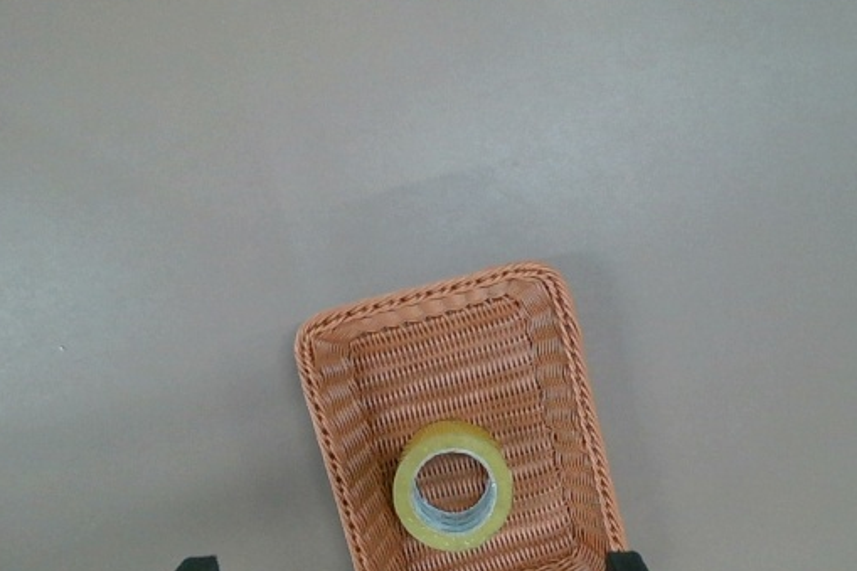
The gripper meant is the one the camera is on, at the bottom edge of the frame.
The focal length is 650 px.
Is the reddish-brown wicker basket at (330, 428) on the left or right of the gripper as seen in the photo?
(A) left (B) right
A
how far in front of the tool tip is the reddish-brown wicker basket at (330, 428), along the approach
(A) 16.2 inches (B) 7.4 inches
A
